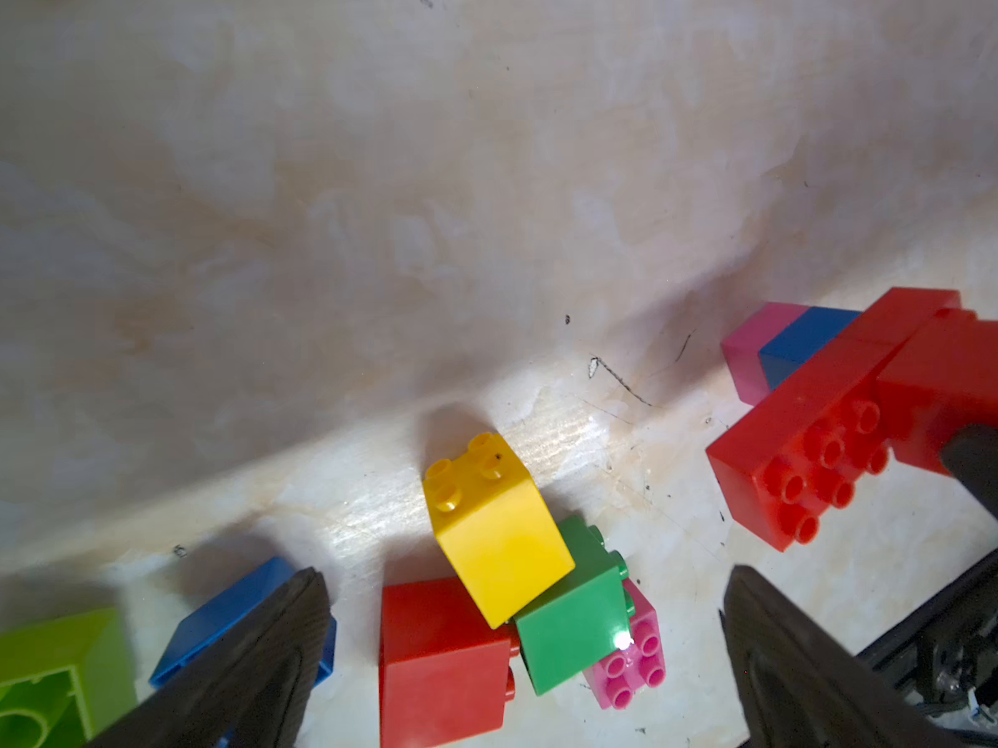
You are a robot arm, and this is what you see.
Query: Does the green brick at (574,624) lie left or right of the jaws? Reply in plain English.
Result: The side of the gripper that the green brick at (574,624) is on is the right.
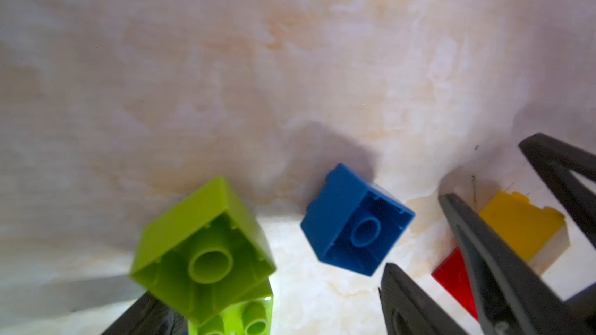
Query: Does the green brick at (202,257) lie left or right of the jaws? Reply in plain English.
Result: The side of the gripper that the green brick at (202,257) is on is the left.
